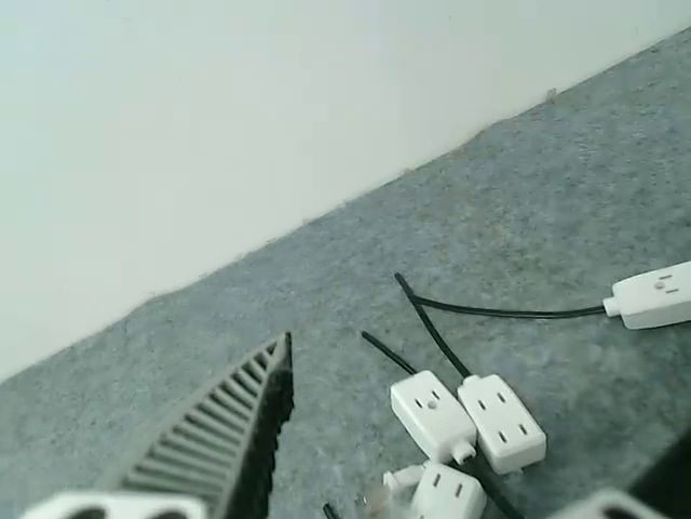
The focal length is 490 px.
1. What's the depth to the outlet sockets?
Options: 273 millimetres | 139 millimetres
273 millimetres
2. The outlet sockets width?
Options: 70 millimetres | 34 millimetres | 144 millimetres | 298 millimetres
34 millimetres
